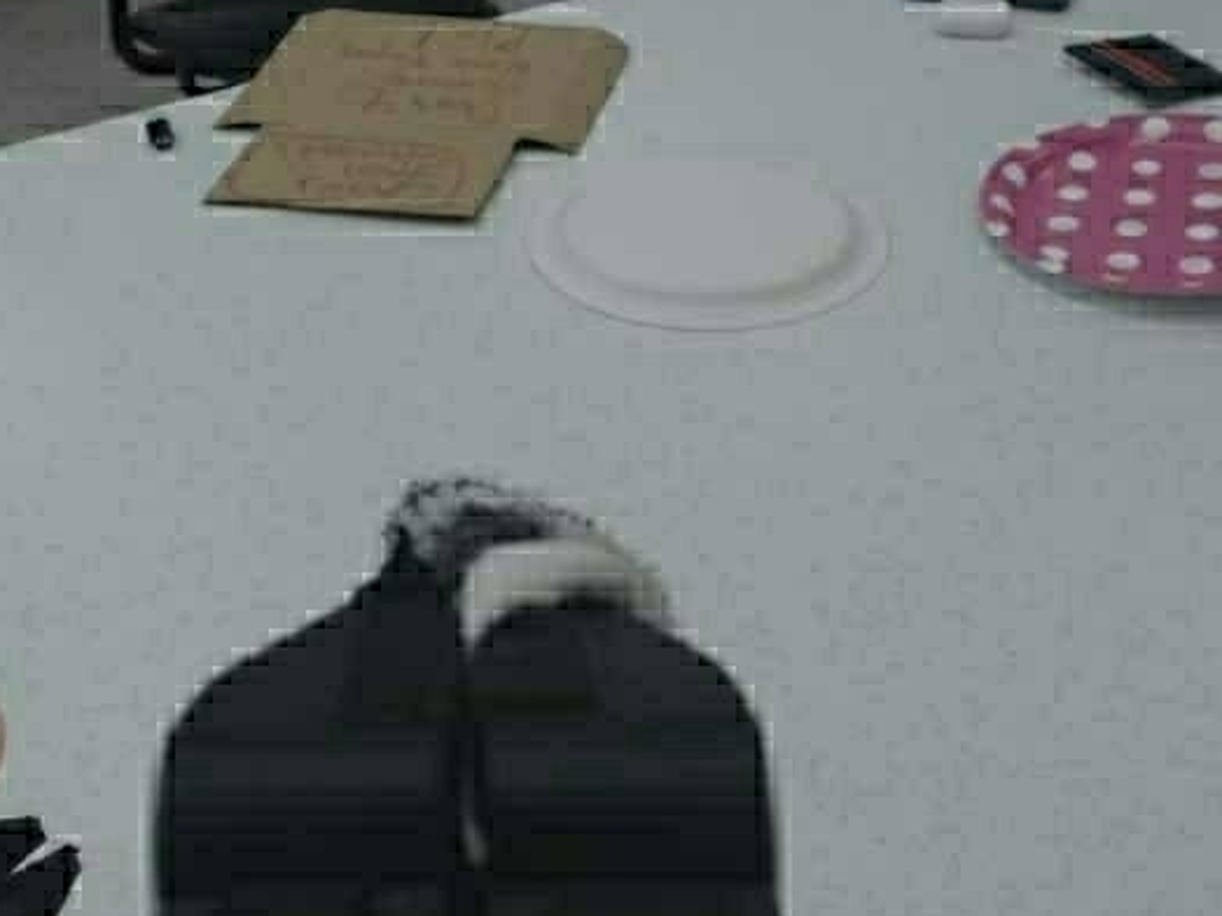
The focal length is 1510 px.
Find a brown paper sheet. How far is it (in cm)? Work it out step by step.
Pixel: (389, 113)
Edges: (233, 104), (590, 126)
Size in pixels = sqrt((590 - 233)**2 + (126 - 104)**2) = 358 px
Real size ~ 25.4 cm
Depth = focal length * real size / size in pixels = 1510 * 25.4 / 358 = 107.1 cm
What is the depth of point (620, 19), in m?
1.156
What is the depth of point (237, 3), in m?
1.987
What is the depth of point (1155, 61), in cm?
102.5
